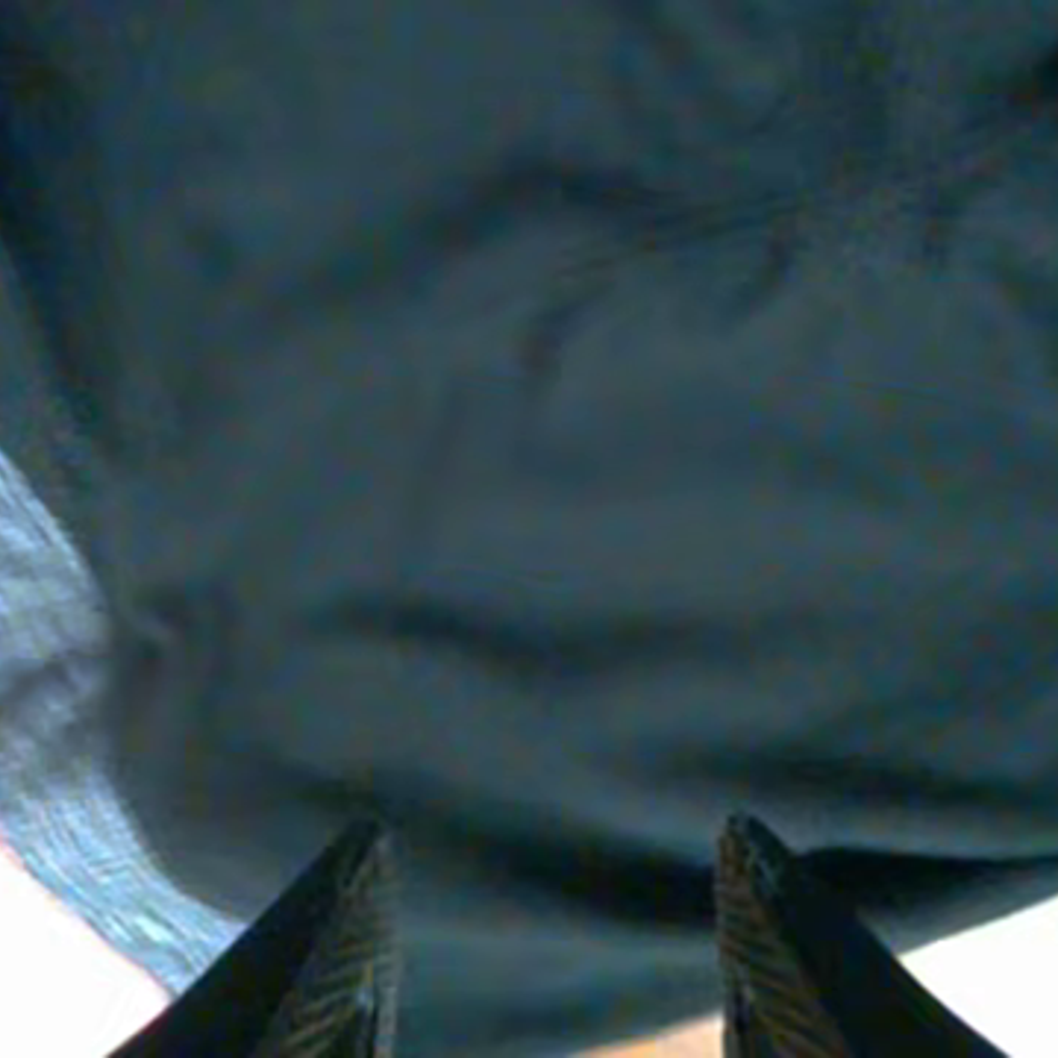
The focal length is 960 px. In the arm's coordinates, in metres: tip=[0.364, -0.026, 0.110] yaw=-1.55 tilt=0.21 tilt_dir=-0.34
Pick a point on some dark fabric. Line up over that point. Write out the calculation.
Dark fabric: pixel (739, 504)
Where the gripper would land: (522, 549)
Error right in the picture ≈ 0.047 m
Error up in the picture ≈ 0.010 m
Picture right, in the arm's axes = (cos(yaw), sin(yaw)) = (cos(-1.55), sin(-1.55)) = (0.021, -1.000)
Picture up, in the arm's axes = (-sin(yaw), cos(yaw)) = (1.000, 0.021)
Move = error right × picture right + error up × picture up = 0.047 × (0.021, -1.000) + 0.010 × (1.000, 0.021) = (0.011, -0.047) m
New position = tip + move = (0.364, -0.026) + (0.011, -0.047) = (0.375, -0.073) m
Distance to move = √(0.011² + (-0.047)²) = 0.048 m
Lined up before the move (within 0.02 m)? 0.048 ≥ 0.02, so no
